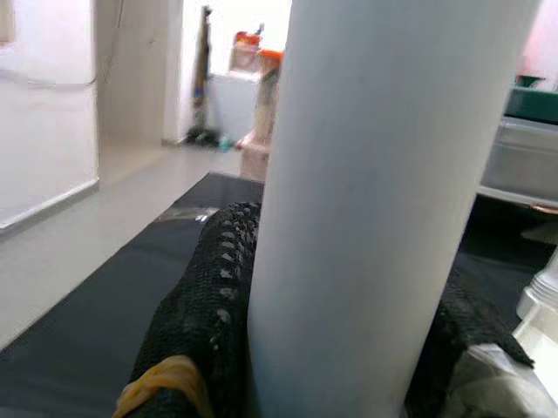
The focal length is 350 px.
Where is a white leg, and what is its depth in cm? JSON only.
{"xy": [384, 175], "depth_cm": 4.9}
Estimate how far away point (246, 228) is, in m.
0.076
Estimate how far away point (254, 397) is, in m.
0.061
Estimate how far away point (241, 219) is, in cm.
7.8
